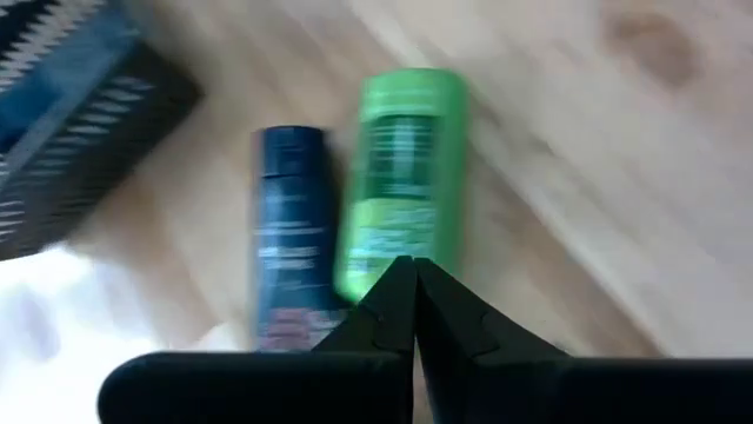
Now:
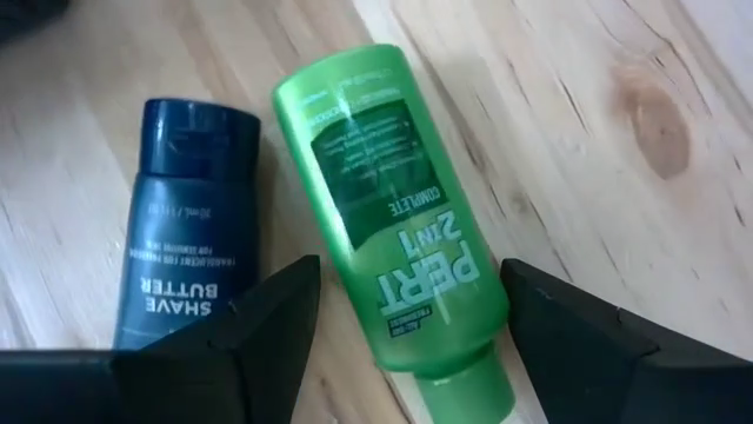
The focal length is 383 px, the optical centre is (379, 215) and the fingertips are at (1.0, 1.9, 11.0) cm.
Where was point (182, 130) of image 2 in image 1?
[279, 145]
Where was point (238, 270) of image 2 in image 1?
[327, 235]
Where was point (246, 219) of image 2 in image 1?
[328, 199]
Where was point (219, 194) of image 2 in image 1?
[307, 184]
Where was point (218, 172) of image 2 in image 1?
[304, 170]
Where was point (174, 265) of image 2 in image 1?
[289, 235]
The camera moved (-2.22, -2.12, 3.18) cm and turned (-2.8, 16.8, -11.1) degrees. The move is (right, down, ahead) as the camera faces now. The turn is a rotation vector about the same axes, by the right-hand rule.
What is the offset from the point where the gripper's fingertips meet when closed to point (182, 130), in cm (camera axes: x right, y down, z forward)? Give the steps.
Match in image 1: (279, 145)
Lens distortion: small
With the camera's turn undone = (279, 145) rotated by (2.8, -16.8, 11.1) degrees = (164, 83)
Shift in y = 83 − 130 = -47 px
Pixels from centre = 83 − 215 = -132 px
Depth = (focal length × move down − pixels from centre × move ahead) ÷ shift = (383 × (-2.12) − (-132) × 3.18) ÷ (-47) = (-811.96 − (-419.76)) ÷ (-47) = -392.2 ÷ (-47) = 8.3 cm
Right of the camera = (x − centre x) × depth ÷ focal length = (182 − 379) × 8.3 ÷ 383 = -4.3 cm
Down from the camera = (y − centre y) × depth ÷ focal length = (130 − 215) × 8.3 ÷ 383 = -1.8 cm
From the fingertips = (right, down, depth) − fingertips = (-4.3, -1.8, 8.3) − (1.0, 1.9, 11.0) = (-5.3, -3.7, -2.7) cm
Would the fingertips close on that exact spot? no
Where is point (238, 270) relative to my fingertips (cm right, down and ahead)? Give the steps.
Match in image 1: (327, 235)
Lens distortion: small
With the camera's turn undone = (327, 235) rotated by (2.8, -16.8, 11.1) degrees = (204, 194)
Shift in y = 194 − 270 = -76 px
Pixels from centre = 194 − 215 = -21 px
Depth = (focal length × move down − pixels from centre × move ahead) ÷ shift = (383 × (-2.12) − (-21) × 3.18) ÷ (-76) = (-811.96 − (-66.78)) ÷ (-76) = -745.18 ÷ (-76) = 9.8 cm
Right of the camera = (x − centre x) × depth ÷ focal length = (238 − 379) × 9.8 ÷ 383 = -3.6 cm
Down from the camera = (y − centre y) × depth ÷ focal length = (270 − 215) × 9.8 ÷ 383 = 1.4 cm
From the fingertips = (right, down, depth) − fingertips = (-3.6, 1.4, 9.8) − (1.0, 1.9, 11.0) = (-4.6, -0.5, -1.2) cm
Would the fingertips close on that exact spot? maybe
